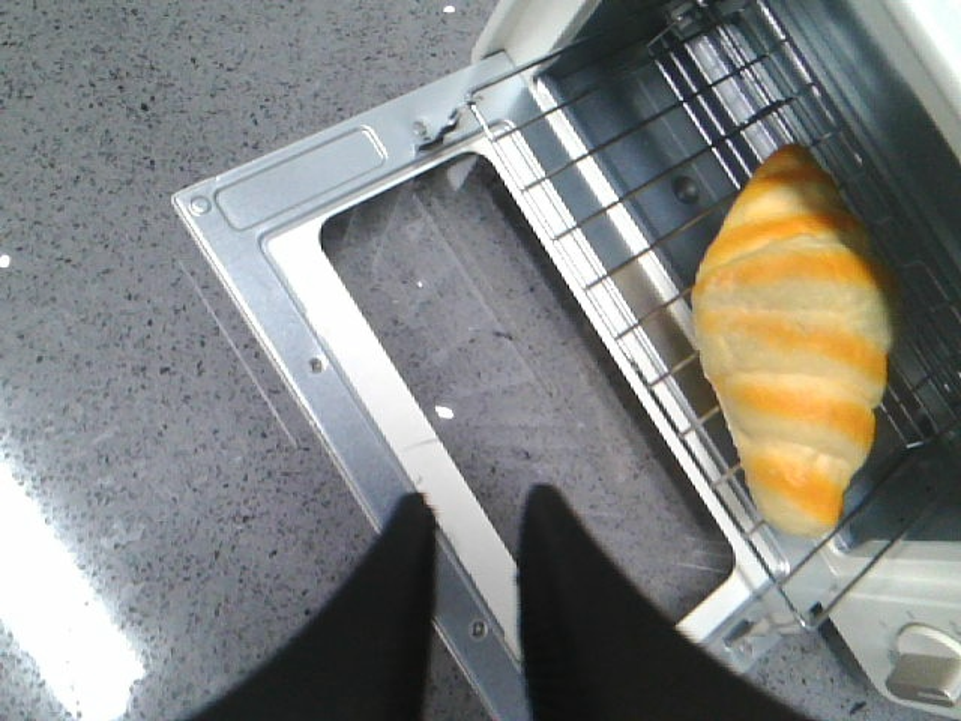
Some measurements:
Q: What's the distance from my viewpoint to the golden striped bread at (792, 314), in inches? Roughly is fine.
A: Looks like 10in.
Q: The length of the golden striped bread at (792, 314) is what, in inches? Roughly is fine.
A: My estimate is 4in.
